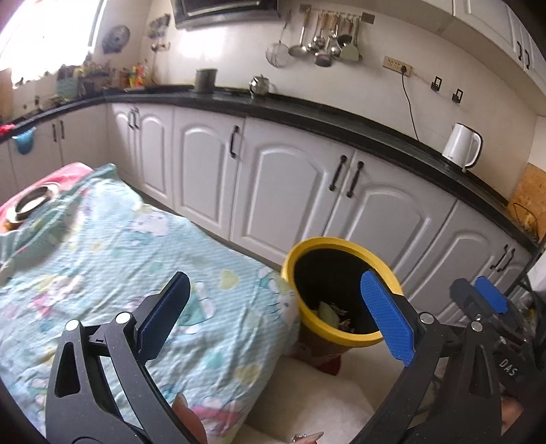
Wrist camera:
range to the spot at pixel (108, 104) = 1006 mm
Euclidean the spot at pixel (109, 295)–the spot at pixel (435, 198) = 843 mm
deeper of the spot at pixel (213, 211) and the spot at pixel (171, 254) = the spot at pixel (213, 211)
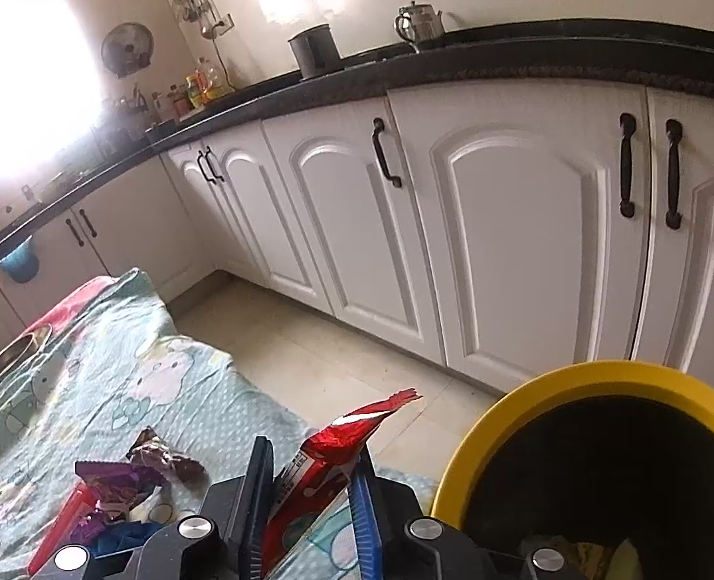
range to the spot at pixel (221, 476) = 233 mm
Euclidean the spot at pixel (68, 92)–the spot at pixel (633, 499) = 2469 mm
deeper of the spot at pixel (455, 23) and the spot at pixel (633, 499) = the spot at pixel (455, 23)
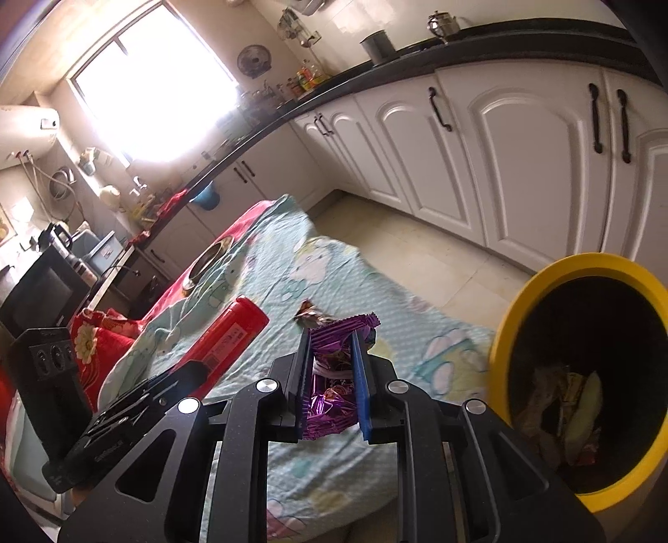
range to the spot at pixel (303, 285) = 352 mm
Euclidean the spot at pixel (472, 87)–the spot at pixel (136, 153) = 2308 mm
deeper of the spot at pixel (349, 284) and the spot at pixel (298, 159) = the spot at pixel (298, 159)
